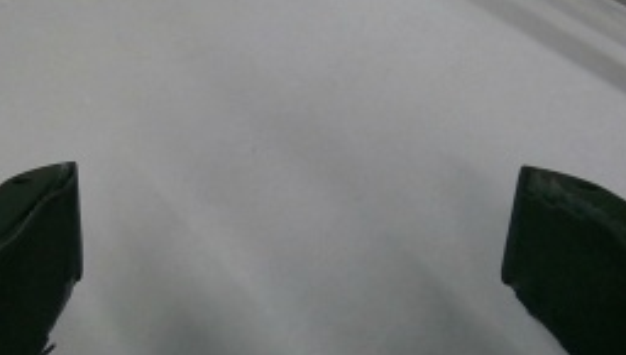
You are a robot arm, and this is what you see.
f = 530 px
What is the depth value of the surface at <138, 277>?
The camera is 11.7 cm from the surface at <138, 277>.
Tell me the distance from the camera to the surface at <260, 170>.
About 13.3 cm.
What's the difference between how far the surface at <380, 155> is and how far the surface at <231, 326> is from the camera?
Around 2.3 cm deeper.
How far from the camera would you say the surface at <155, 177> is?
Looks like 13.0 cm.
